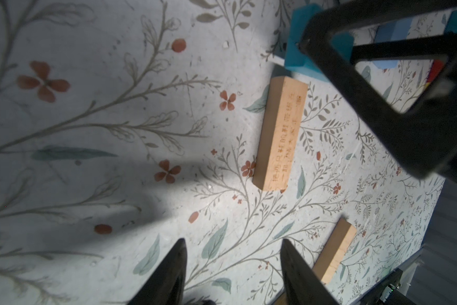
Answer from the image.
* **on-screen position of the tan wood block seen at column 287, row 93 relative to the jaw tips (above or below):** above
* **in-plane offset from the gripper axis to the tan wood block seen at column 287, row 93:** 3.6 cm right; 6.7 cm up
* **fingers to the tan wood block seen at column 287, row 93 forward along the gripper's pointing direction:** 5.5 cm
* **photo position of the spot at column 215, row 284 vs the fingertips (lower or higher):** lower
